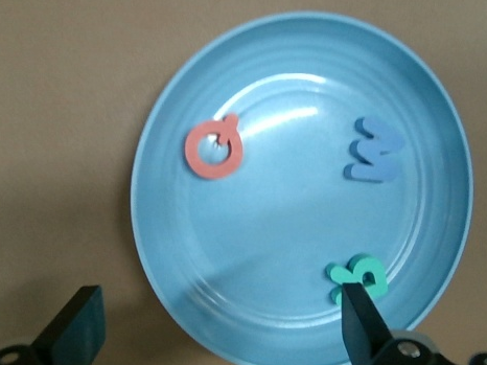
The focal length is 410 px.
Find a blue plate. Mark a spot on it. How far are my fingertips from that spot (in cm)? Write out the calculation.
Where the fingertips would meet: at (223, 289), depth ≈ 16.4 cm
Blue plate: at (291, 213), depth ≈ 23.7 cm
Ahead = object depth − fingertip depth = 23.7 − 16.4 = 7.3 cm
Right of the fingertips ≈ 3.5 cm
Down from the fingertips ≈ -1.8 cm
Total distance = √(ahead² + right² + down²) = √(7.3² + 3.5² + (-1.8)²) = 8.3 cm
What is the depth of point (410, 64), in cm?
23.4
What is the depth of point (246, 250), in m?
0.23
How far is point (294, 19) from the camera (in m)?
0.22
